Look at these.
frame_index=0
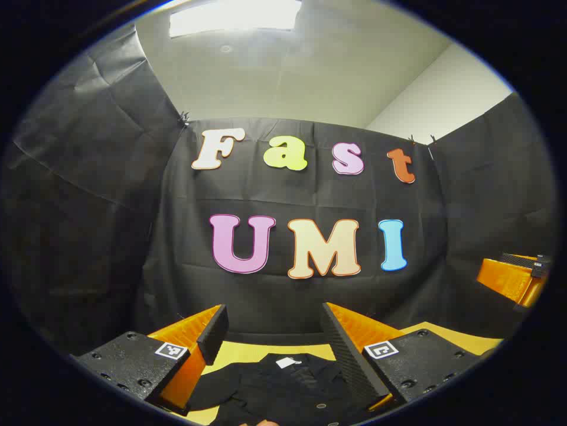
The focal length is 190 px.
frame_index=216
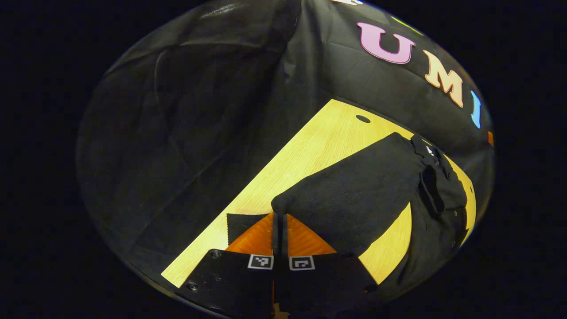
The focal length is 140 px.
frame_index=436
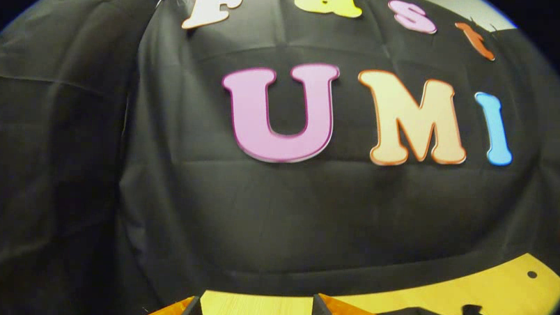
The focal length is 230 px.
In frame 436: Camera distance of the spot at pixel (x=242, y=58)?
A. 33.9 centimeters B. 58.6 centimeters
B. 58.6 centimeters
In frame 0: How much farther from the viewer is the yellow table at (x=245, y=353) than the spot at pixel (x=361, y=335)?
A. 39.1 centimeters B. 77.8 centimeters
A. 39.1 centimeters
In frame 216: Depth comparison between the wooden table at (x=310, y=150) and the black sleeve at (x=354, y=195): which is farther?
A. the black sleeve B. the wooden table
B. the wooden table
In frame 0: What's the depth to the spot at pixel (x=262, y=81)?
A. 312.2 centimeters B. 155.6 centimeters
B. 155.6 centimeters
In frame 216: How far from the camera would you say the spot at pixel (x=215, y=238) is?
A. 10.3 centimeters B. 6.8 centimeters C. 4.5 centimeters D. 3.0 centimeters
A. 10.3 centimeters
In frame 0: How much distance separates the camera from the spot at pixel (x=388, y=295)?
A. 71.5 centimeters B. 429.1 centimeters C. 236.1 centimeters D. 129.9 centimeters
A. 71.5 centimeters
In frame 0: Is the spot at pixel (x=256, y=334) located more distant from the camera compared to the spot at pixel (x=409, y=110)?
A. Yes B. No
B. No
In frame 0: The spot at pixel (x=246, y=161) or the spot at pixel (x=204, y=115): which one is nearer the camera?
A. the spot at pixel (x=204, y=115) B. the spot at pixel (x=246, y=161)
B. the spot at pixel (x=246, y=161)
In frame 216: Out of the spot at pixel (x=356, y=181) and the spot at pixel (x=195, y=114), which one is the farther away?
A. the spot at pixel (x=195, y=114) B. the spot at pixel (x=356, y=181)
A. the spot at pixel (x=195, y=114)
